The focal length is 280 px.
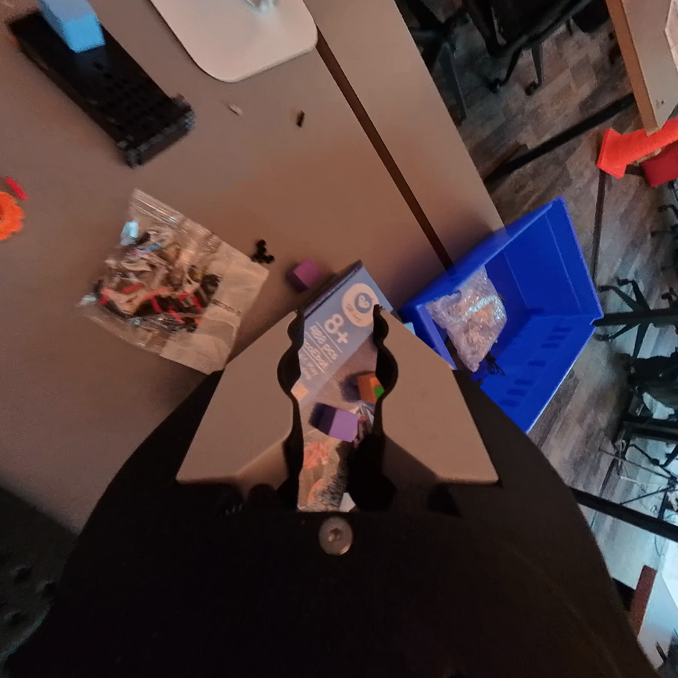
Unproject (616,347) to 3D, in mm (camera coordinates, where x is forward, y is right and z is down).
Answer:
(2308, 2247, 67)

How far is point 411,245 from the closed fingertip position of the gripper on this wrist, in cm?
30.4

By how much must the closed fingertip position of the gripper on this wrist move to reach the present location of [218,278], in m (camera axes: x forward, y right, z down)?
(0.131, -0.121, -0.045)

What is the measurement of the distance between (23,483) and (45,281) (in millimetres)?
158

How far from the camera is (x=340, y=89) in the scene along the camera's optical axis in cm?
36.3

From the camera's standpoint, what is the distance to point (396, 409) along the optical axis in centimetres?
7.9

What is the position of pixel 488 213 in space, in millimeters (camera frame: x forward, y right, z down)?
(496, 261, -219)

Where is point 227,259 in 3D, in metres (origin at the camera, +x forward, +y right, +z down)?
(0.289, -0.113, -0.080)

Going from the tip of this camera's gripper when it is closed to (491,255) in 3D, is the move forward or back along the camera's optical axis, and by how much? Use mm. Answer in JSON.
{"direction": "forward", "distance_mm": 183}

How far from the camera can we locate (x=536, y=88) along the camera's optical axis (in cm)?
181.8

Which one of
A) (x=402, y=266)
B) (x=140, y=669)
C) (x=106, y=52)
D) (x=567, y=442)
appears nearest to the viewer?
(x=140, y=669)

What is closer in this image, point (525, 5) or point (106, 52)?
point (106, 52)

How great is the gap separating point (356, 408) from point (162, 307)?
0.207m

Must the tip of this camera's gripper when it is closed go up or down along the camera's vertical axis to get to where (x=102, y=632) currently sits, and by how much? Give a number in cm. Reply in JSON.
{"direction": "down", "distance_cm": 5.5}

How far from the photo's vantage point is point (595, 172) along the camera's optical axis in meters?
2.281

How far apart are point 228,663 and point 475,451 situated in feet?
0.193

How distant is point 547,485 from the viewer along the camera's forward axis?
6.1 centimetres

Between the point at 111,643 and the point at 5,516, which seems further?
the point at 5,516

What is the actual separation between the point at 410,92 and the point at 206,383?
52.1 centimetres

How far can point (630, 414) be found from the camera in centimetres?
228.6

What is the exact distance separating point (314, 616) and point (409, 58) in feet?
1.966

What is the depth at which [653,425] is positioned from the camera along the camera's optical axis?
218.3 cm

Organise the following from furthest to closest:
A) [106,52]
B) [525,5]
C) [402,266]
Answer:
[525,5], [402,266], [106,52]

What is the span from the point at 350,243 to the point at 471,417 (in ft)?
1.053

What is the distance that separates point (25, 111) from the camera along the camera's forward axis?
22.6cm

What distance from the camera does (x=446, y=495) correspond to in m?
0.062

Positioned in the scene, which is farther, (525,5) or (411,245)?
(525,5)
